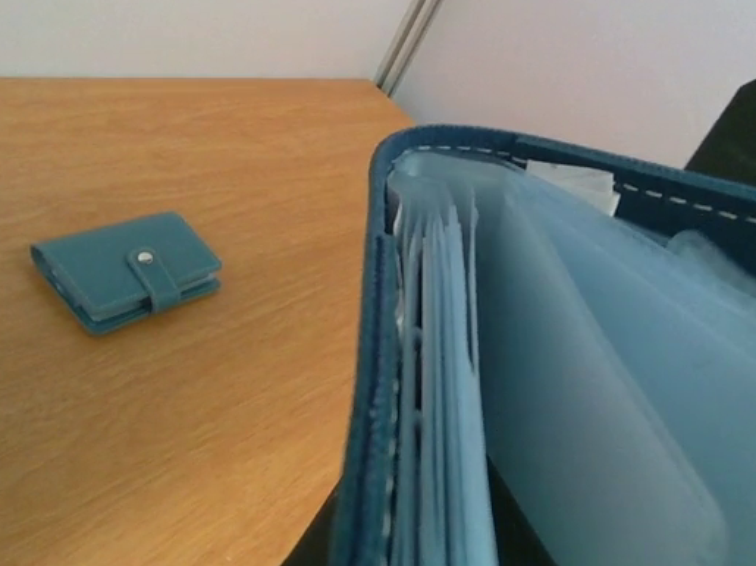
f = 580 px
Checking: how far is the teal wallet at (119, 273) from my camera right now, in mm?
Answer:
About 385 mm
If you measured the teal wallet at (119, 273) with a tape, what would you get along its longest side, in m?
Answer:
About 0.106 m
